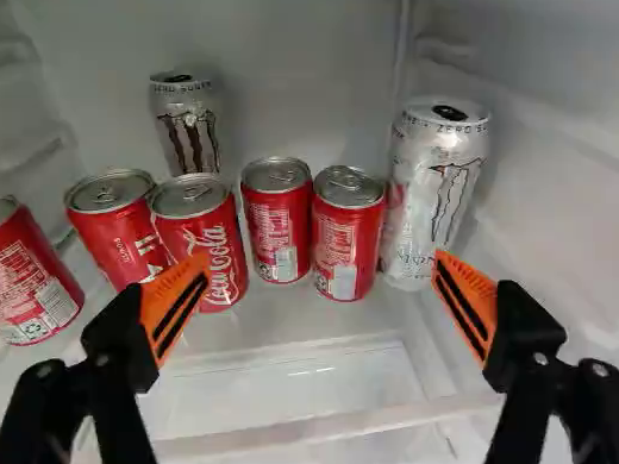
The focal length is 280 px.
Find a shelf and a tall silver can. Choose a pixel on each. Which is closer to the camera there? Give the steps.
Shelf: pixel (285, 381), depth ≈ 36.6 cm
Tall silver can: pixel (436, 194), depth ≈ 19.4 cm
Compare the depths: 19.4 < 36.6
Closer: tall silver can
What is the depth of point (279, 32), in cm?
29.2
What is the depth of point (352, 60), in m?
0.315
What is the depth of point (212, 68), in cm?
30.0
